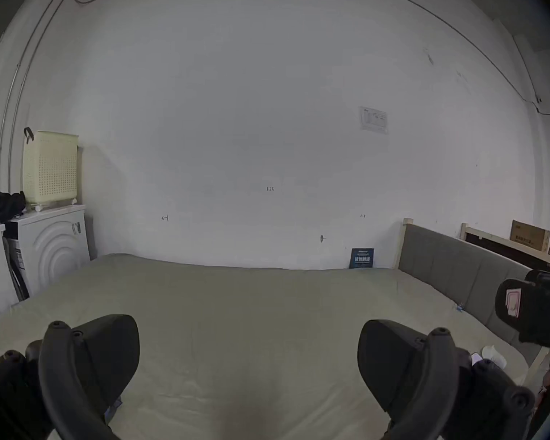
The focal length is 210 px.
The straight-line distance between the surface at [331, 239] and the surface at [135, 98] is 159 centimetres.
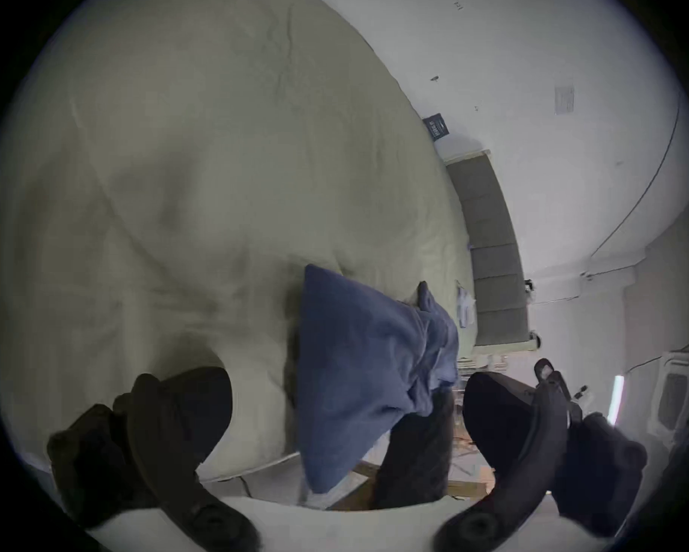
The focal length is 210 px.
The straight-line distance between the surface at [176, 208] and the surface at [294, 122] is 13 centimetres.
